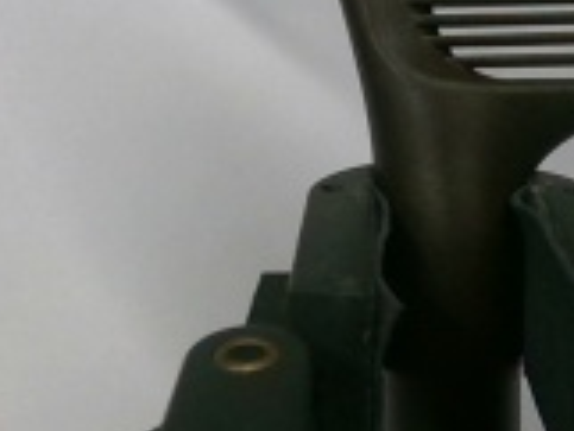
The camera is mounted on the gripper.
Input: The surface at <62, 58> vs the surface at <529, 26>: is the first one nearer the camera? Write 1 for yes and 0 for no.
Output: 0
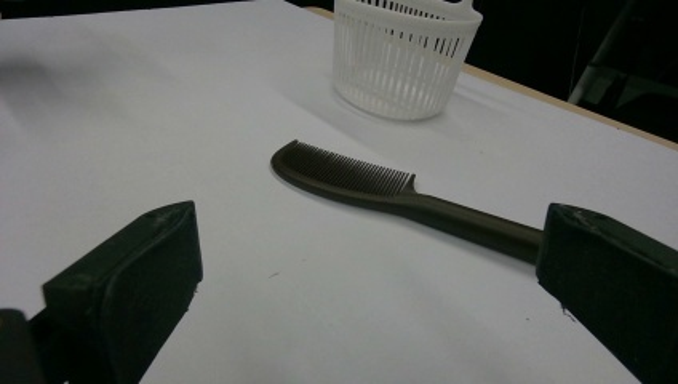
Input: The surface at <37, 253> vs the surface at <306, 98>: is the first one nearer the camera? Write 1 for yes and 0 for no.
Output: 1
